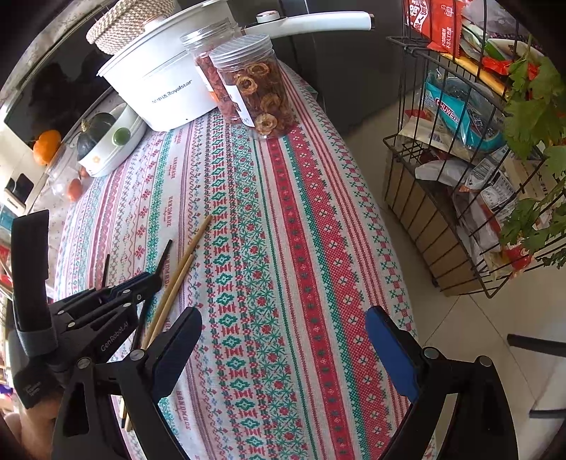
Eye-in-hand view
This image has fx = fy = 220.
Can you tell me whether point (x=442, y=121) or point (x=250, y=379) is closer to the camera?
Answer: point (x=250, y=379)
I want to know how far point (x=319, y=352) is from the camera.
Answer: 13.8 centimetres
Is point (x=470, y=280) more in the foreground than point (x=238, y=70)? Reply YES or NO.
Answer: NO
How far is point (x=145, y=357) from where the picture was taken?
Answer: 6.6 centimetres
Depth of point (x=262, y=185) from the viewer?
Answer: 20.3 centimetres
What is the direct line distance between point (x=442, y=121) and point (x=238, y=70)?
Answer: 22.7 centimetres
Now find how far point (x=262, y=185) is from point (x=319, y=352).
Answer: 15.4 centimetres
